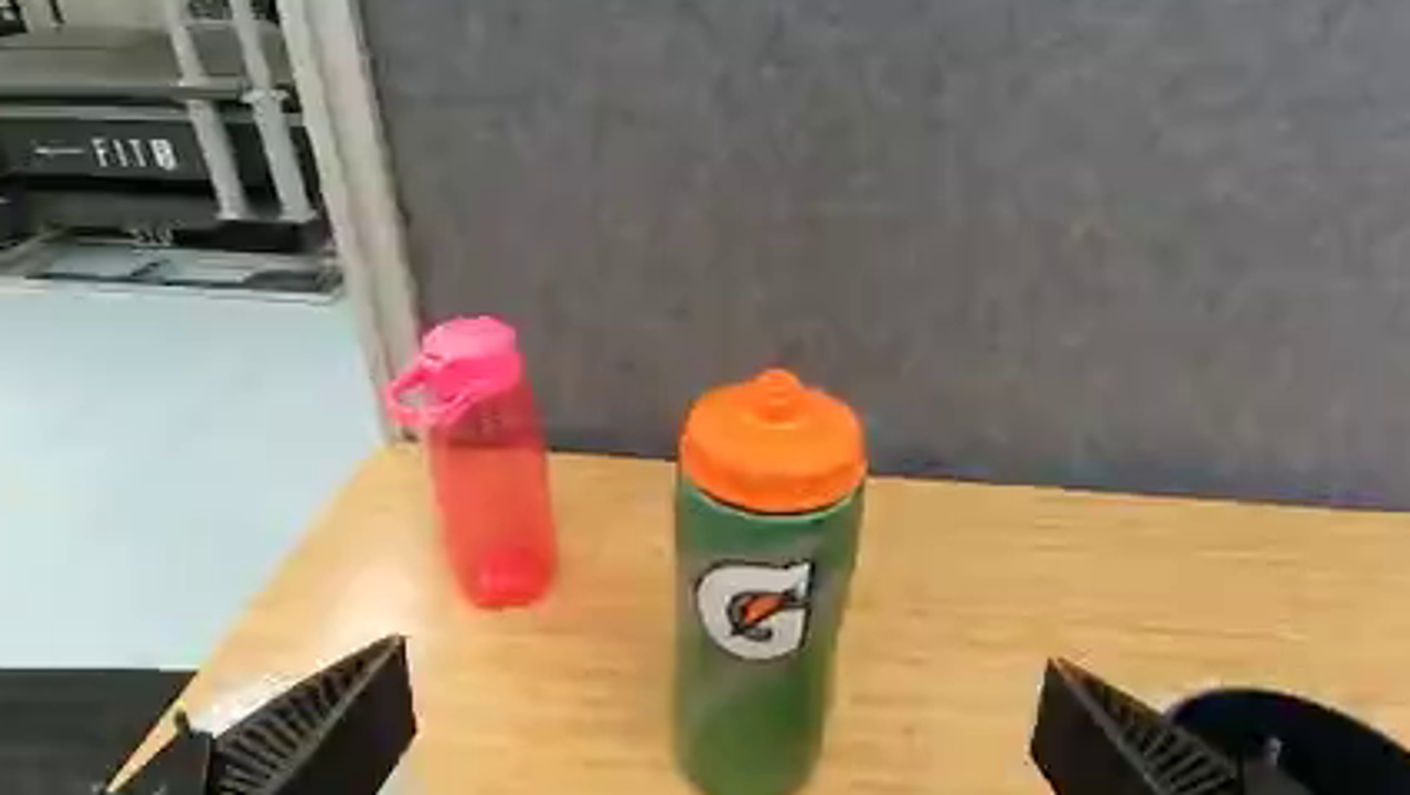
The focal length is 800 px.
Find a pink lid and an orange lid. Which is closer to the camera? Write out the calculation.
Pink lid: pixel (473, 360), depth ≈ 40.3 cm
Orange lid: pixel (773, 450), depth ≈ 27.8 cm
Depths: 27.8 < 40.3
Closer: orange lid
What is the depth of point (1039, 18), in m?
0.459
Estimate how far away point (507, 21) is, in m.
0.481
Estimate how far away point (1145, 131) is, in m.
0.489
